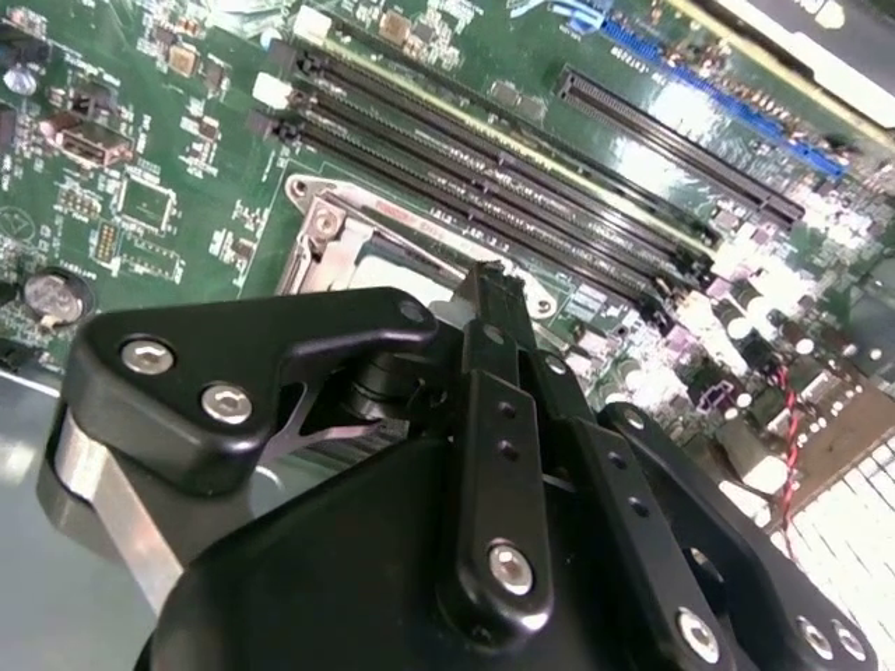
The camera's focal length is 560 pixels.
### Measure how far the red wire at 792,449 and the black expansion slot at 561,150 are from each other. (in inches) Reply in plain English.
The straight-line distance between the red wire at 792,449 and the black expansion slot at 561,150 is 5.0 inches.

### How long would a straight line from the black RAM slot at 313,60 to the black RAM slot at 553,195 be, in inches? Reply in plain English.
The distance separating the black RAM slot at 313,60 and the black RAM slot at 553,195 is roughly 3.2 inches.

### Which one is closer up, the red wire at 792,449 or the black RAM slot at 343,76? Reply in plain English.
The red wire at 792,449 and the black RAM slot at 343,76 differ in depth, and the closer of them is the black RAM slot.

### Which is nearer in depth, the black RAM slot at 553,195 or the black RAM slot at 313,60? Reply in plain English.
Of the black RAM slot at 553,195 and the black RAM slot at 313,60, the one in front from the camera's view is the black RAM slot at 313,60.

